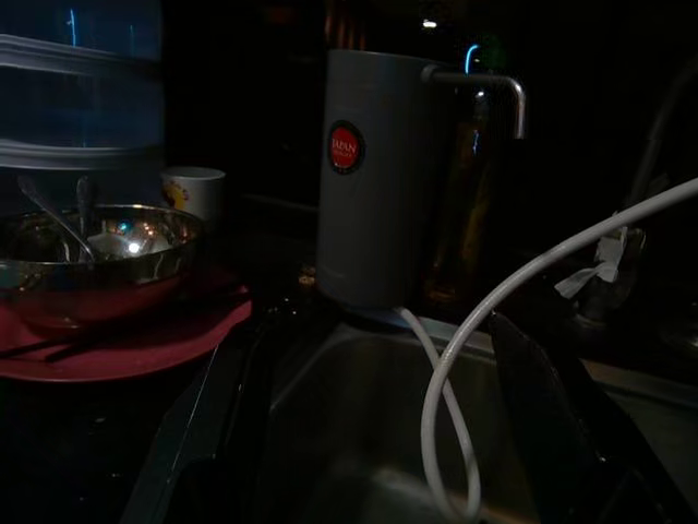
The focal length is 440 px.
Give the depth of the point at column 52, row 444 relative to the camera. (Unit: centimeters) Leave out the unit. 24.4
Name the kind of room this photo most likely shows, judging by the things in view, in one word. Kitchen
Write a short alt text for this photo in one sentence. A dimly lit counter with dishes on a plate and a grey appliance with a white hose beside a sink.
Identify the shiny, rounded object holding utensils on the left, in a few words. A metal bowl
Find the depth of the white hose at pixel column 464, row 332. (Unit: centimeters) Leave out the unit. 34.1
Please give distance of the point at column 420, row 209 from the white hose at pixel column 464, row 332. (Unit: centimeters) Leave out the unit. 13.2
What's the distance to the point at column 402, row 337 from the camera position, in centimeters? Leave out the unit. 45.6
